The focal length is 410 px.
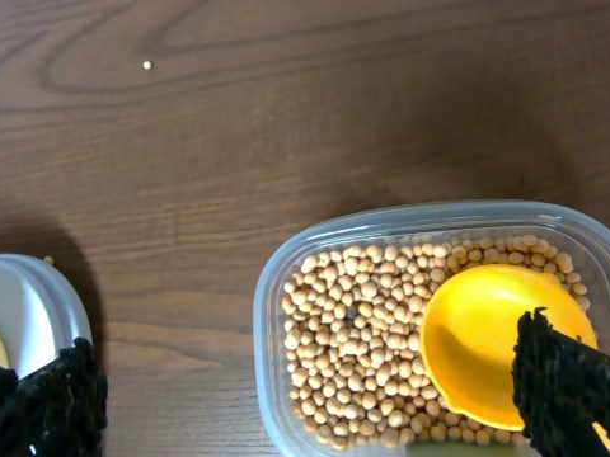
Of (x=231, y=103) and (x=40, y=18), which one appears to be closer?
(x=231, y=103)

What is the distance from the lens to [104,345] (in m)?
0.29

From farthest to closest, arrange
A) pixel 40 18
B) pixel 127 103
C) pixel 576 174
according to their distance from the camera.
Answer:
pixel 40 18
pixel 127 103
pixel 576 174

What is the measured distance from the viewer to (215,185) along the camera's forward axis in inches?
11.34

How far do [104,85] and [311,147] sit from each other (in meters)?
0.18

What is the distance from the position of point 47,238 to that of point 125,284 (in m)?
0.08

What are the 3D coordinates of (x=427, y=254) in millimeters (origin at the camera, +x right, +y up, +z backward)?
(59, -13, -201)

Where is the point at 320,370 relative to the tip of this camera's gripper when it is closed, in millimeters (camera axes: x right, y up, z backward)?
(10, -33, -101)

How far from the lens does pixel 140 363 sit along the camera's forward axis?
0.28m

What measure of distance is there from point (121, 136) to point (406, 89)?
0.699 feet

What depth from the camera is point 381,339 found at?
0.652 feet

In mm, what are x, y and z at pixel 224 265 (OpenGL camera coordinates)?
(-55, -25, -278)

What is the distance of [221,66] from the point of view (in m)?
0.30

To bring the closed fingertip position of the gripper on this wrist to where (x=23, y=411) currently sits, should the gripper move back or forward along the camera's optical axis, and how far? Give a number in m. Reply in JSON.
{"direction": "back", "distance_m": 0.024}

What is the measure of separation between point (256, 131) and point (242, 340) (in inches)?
5.60

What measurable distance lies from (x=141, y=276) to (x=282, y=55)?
0.612 ft

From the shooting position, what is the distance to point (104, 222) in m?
0.31

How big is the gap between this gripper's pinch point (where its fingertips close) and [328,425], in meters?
0.11

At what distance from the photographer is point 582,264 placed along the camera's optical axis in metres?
0.18

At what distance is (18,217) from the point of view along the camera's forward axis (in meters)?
0.33

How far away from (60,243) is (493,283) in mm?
304

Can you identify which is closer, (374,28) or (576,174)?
(576,174)

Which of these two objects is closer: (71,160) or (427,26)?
(427,26)

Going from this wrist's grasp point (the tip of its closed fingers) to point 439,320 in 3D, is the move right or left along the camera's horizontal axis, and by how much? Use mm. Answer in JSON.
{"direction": "right", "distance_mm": 62}

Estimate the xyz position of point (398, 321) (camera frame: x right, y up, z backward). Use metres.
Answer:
(0.045, -0.045, -0.199)

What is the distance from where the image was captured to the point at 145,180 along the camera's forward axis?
0.30m

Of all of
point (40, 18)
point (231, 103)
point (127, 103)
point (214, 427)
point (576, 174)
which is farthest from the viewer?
point (40, 18)
